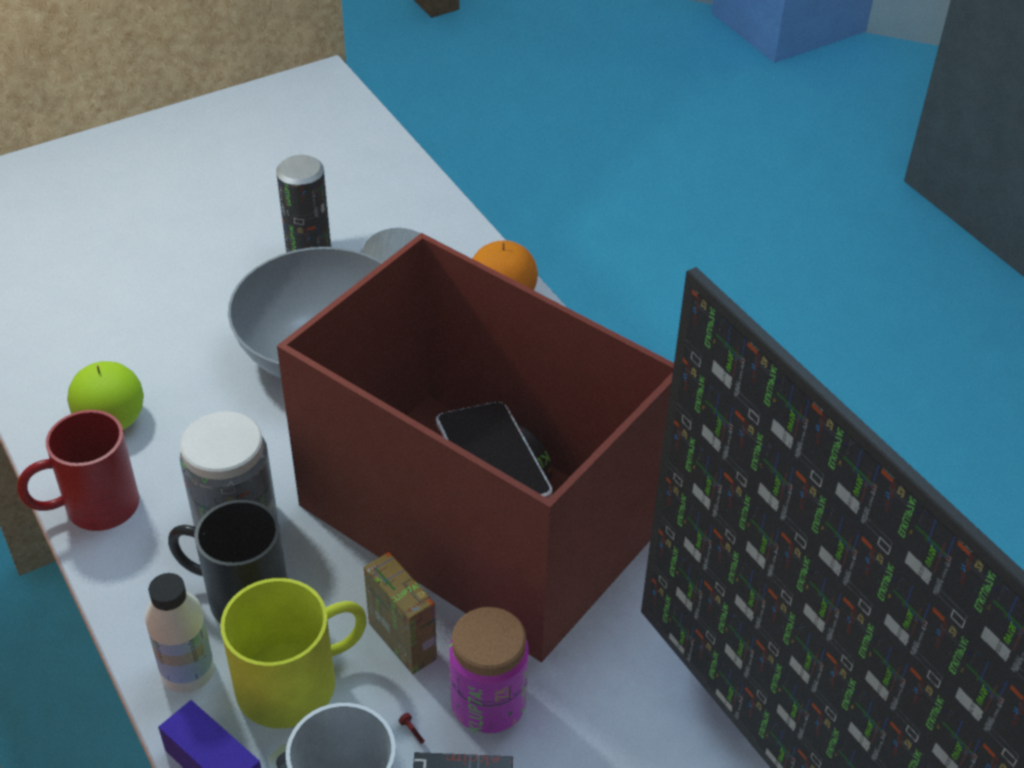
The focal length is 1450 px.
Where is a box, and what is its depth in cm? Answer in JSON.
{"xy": [401, 612], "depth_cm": 125.3}
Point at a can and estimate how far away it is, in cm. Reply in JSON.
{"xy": [303, 202], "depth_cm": 161.2}
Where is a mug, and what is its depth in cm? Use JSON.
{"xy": [232, 543], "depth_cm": 135.4}
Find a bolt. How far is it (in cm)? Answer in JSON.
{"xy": [407, 722], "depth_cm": 126.2}
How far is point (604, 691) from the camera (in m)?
1.297
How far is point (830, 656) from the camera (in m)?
0.944
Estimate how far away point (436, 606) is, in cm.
135.9
